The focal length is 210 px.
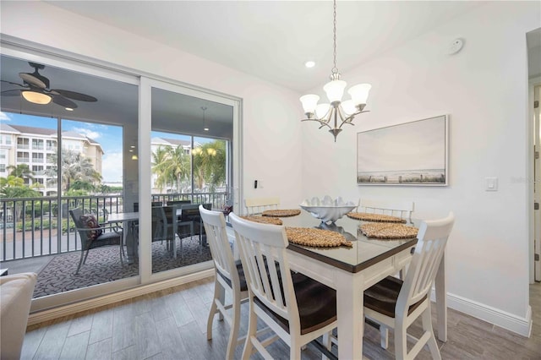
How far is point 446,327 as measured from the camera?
1.62 metres

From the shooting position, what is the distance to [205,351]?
147 cm

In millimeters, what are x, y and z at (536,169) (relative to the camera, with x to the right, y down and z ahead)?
(2856, -113, 2287)

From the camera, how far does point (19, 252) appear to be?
7.00 ft

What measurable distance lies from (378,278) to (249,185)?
7.03 feet

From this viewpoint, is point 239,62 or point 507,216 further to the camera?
point 239,62

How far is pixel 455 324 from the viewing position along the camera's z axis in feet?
5.74

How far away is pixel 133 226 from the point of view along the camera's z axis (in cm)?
239

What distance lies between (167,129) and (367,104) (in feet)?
7.95

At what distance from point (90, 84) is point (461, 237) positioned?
12.8 ft

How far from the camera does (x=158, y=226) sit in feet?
8.02

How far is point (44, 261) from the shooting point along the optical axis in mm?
2270

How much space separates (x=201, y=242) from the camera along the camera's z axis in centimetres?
280

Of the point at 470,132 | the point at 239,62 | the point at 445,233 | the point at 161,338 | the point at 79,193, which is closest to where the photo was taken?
the point at 445,233

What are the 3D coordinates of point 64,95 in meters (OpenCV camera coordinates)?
(-1.98, -0.82, 2.05)

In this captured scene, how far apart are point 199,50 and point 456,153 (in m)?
2.89

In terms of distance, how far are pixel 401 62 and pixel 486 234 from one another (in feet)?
6.20

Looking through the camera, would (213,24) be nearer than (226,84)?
Yes

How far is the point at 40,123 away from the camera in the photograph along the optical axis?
2.06 meters

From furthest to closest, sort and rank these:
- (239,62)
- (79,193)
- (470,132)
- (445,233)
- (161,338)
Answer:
(239,62) → (79,193) → (470,132) → (161,338) → (445,233)

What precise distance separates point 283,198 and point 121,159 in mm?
2168

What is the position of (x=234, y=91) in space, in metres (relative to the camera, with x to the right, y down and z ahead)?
(-0.48, -1.18, 2.85)

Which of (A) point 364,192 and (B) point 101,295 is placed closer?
(B) point 101,295
